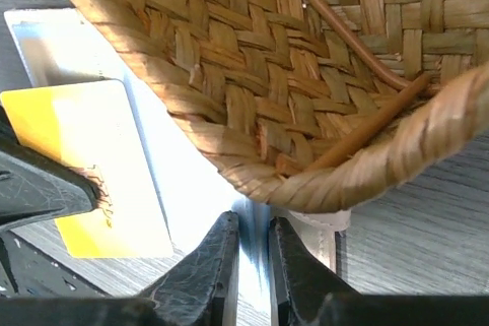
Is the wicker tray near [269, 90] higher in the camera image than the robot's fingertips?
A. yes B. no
A
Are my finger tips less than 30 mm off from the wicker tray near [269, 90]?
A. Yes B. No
B
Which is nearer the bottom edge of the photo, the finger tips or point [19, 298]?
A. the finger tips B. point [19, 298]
B
